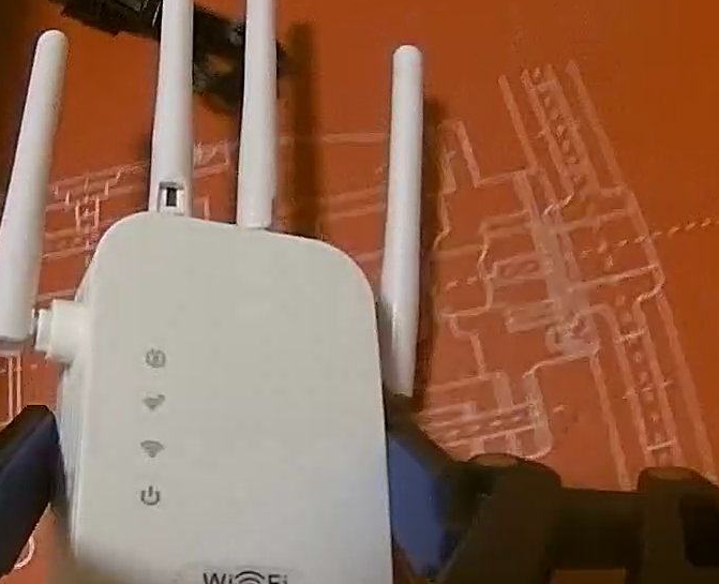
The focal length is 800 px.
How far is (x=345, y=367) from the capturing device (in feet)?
0.457

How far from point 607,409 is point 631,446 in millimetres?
11

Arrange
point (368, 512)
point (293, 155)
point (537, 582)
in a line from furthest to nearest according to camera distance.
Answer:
point (293, 155), point (368, 512), point (537, 582)

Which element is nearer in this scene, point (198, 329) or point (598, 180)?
point (198, 329)

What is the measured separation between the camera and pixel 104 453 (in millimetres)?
117

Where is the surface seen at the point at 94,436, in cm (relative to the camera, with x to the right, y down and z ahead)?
(-4.0, 2.3, 11.8)

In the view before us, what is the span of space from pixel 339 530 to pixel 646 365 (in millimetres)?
93

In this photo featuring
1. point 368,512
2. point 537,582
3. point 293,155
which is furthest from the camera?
point 293,155

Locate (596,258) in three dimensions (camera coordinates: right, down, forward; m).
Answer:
(0.060, -0.007, 0.195)

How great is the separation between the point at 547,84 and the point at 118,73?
130mm

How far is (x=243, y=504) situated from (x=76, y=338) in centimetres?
3.9

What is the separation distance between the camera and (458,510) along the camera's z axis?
0.354 feet

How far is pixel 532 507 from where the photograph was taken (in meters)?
0.097

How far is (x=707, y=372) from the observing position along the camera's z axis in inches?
7.10

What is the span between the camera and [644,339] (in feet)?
0.609

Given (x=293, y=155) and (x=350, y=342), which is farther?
(x=293, y=155)

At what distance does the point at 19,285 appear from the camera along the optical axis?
0.435ft

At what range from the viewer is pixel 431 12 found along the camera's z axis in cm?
22.9

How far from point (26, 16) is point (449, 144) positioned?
155 millimetres

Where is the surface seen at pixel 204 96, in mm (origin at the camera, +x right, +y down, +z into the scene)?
(-45, -57, 224)

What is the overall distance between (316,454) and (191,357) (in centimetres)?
2.6

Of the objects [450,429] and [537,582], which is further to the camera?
[450,429]

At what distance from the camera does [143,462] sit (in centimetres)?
11.9
